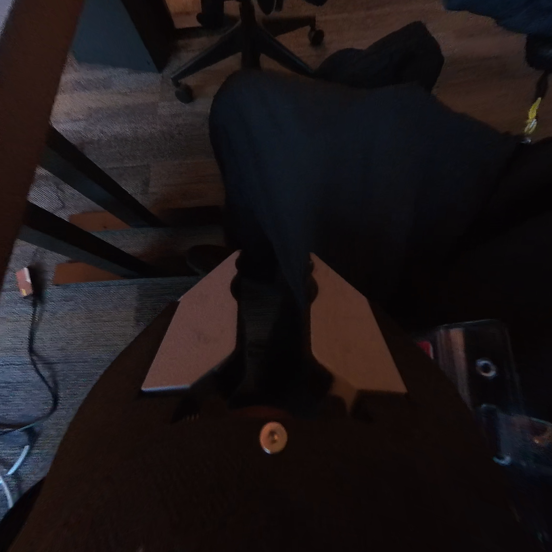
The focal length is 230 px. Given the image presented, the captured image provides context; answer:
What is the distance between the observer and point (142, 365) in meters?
0.068

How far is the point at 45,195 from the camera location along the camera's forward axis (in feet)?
3.046

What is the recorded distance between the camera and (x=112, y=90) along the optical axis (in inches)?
41.52

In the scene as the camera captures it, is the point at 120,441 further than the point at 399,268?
No

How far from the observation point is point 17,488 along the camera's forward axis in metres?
0.663

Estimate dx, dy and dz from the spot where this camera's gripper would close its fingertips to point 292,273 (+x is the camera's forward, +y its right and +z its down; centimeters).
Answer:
(3.3, 1.3, 1.3)

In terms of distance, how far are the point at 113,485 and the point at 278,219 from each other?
0.611 ft

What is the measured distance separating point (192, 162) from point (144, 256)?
0.420 m

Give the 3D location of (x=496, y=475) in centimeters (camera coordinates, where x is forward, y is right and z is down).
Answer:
(4.8, 4.6, 4.2)

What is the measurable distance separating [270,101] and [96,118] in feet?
4.090

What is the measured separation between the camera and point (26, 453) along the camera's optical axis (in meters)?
0.685

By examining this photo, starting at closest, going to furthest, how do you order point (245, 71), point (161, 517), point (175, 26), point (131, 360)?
1. point (161, 517)
2. point (131, 360)
3. point (245, 71)
4. point (175, 26)

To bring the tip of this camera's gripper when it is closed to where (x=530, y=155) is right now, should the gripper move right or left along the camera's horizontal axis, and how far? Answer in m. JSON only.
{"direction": "right", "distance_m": 0.186}

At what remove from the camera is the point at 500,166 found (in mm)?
176

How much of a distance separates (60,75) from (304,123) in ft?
0.571

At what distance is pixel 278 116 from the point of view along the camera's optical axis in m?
0.207

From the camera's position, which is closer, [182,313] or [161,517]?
[161,517]

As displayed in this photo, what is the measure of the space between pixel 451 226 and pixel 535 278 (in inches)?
2.65

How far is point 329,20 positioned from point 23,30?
1.455 m

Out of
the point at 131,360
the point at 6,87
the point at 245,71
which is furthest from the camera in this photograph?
the point at 245,71

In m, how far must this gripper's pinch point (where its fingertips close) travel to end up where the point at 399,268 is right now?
0.104

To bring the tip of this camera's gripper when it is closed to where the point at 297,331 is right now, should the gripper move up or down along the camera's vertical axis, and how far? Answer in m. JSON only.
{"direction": "down", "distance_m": 0.057}

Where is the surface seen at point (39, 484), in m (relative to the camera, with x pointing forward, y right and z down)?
(0.154, -0.158, 0.139)

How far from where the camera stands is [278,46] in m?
0.813

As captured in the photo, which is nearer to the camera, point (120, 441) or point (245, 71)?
point (120, 441)

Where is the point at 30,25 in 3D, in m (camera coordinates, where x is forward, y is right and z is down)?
(0.139, -0.147, -0.150)

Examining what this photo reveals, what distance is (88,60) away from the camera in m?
1.093
